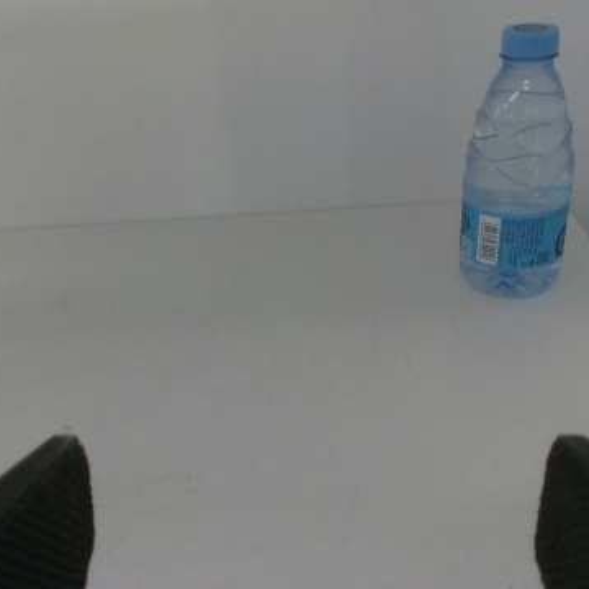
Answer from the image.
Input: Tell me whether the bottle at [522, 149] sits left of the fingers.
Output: no
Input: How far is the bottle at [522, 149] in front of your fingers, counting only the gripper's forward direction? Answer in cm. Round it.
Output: about 34cm
